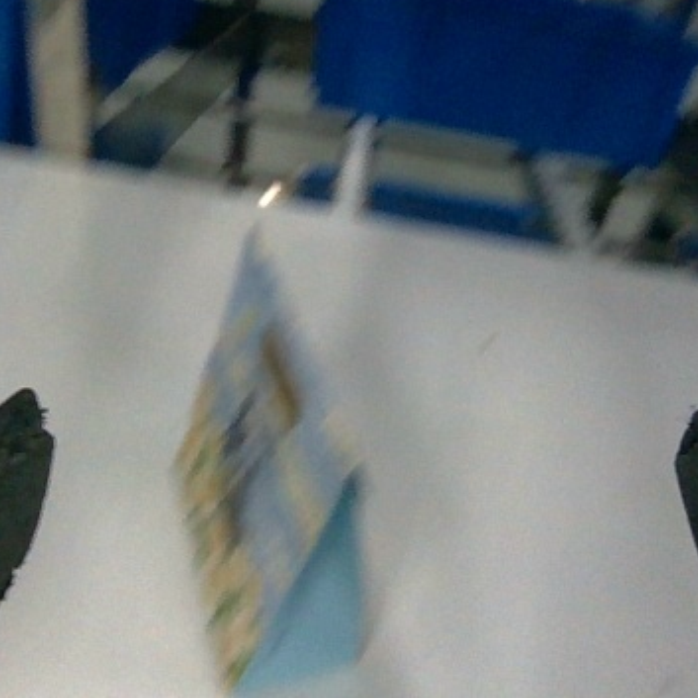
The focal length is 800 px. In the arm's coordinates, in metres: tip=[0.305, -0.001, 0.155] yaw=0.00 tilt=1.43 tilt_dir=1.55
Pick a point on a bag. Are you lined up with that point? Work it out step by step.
Bag: at (269, 483)
Where the gripper would land if lowered straight down: below the picture
Gap right in the picture ≈ -0.002 m
Gap up in the picture ≈ 0.115 m
Picture right, in the arm's axes = (cos(yaw), sin(yaw)) = (cos(0.00), sin(0.00)) = (1.000, 0.000)
Picture up, in the arm's axes = (-sin(yaw), cos(yaw)) = (0.000, 1.000)
Move = gap right · picture right + gap up · picture up = -0.002 · (1.000, 0.000) + 0.115 · (0.000, 1.000) = (-0.002, 0.115) m
Target = tip + move = (0.305, -0.001) + (-0.002, 0.115) = (0.303, 0.114) m
Distance to move = √((-0.002)² + 0.115²) = 0.115 m
Lined up (within 0.02 m)? 0.115 ≥ 0.02, so no
